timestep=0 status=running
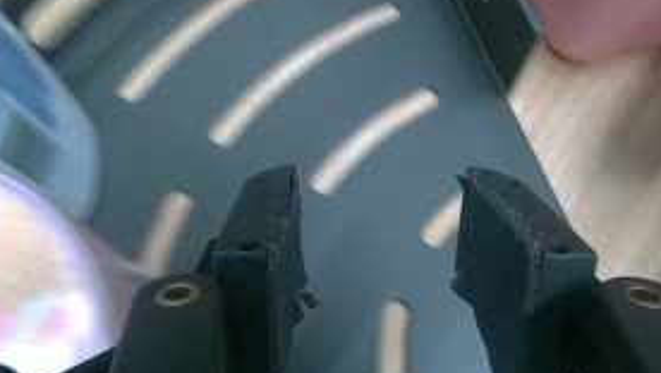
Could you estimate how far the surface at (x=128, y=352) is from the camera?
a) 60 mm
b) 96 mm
a
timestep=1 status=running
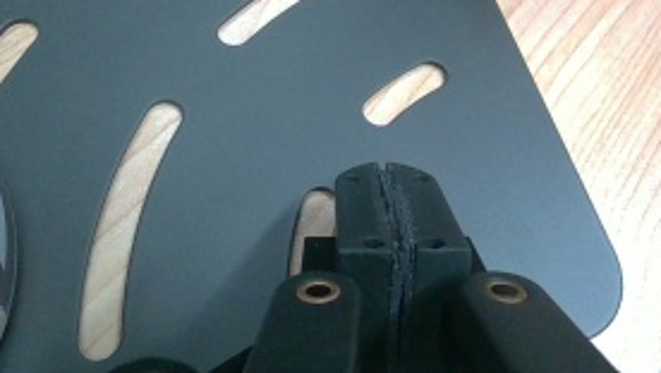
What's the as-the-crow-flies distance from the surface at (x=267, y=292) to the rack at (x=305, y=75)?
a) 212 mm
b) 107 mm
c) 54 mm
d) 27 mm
c
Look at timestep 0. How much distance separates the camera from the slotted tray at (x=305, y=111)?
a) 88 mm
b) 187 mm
b
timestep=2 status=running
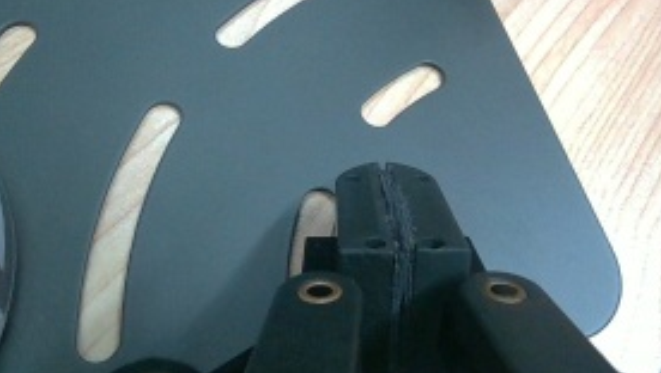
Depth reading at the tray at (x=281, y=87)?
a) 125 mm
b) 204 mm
a
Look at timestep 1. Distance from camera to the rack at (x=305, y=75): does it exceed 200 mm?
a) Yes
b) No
b
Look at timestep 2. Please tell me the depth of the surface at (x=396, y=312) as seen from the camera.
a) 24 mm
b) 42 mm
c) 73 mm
c
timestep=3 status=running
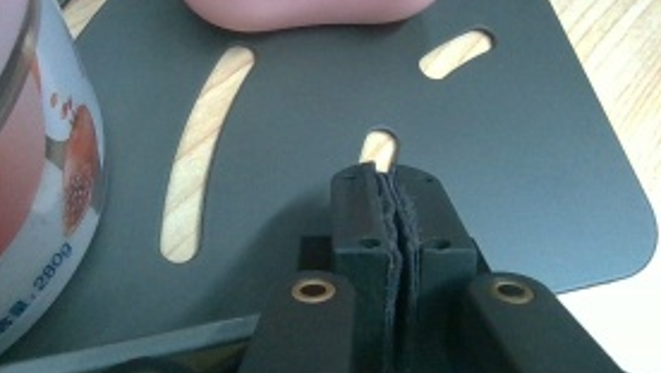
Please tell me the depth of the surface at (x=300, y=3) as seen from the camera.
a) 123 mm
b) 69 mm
a
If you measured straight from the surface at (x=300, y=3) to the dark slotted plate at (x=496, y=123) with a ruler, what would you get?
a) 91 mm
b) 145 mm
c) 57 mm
c
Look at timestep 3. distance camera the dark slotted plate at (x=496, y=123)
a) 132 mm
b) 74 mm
a
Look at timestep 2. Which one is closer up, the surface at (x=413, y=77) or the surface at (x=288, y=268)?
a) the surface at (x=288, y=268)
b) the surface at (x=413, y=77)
a
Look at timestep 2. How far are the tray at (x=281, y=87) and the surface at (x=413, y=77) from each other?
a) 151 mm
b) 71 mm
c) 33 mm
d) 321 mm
c
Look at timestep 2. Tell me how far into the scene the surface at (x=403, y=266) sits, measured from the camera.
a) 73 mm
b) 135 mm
a
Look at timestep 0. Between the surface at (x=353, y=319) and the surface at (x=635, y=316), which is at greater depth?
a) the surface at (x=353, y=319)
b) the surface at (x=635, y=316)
a
